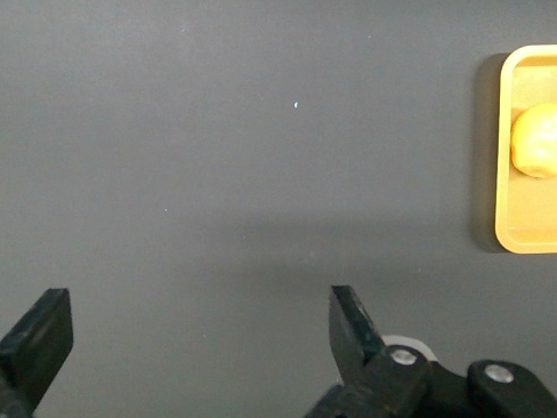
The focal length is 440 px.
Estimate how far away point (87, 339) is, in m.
0.606
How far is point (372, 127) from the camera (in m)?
0.576
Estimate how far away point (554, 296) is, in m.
0.600
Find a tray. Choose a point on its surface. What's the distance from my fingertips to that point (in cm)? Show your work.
Where the fingertips would meet: at (201, 316), depth ≈ 16.4 cm
Tray: at (541, 215), depth ≈ 58.3 cm
Forward = object depth - fingertip depth = 58.3 - 16.4 = 41.9 cm
Right of the fingertips ≈ 42.5 cm
Down from the fingertips ≈ 2.6 cm
Straight-line distance = sqrt(forward^2 + right^2 + down^2) = sqrt(41.9^2 + 42.5^2 + 2.6^2) = 59.7 cm
